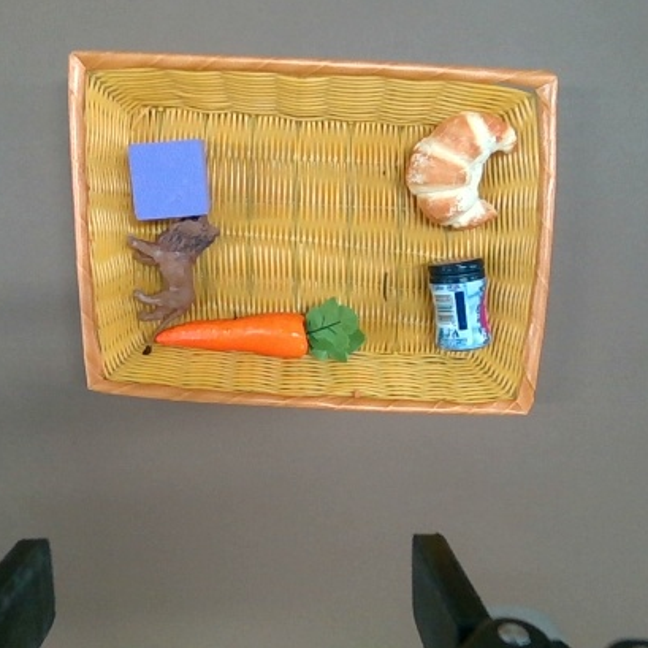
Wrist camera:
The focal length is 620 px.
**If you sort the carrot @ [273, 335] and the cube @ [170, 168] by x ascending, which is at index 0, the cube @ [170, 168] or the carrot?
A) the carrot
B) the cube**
B

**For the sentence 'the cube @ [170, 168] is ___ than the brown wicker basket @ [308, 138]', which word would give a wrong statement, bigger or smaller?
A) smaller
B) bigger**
B

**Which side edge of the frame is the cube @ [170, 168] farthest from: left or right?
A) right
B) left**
A

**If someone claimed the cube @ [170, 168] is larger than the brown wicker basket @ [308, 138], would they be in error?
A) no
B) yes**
B

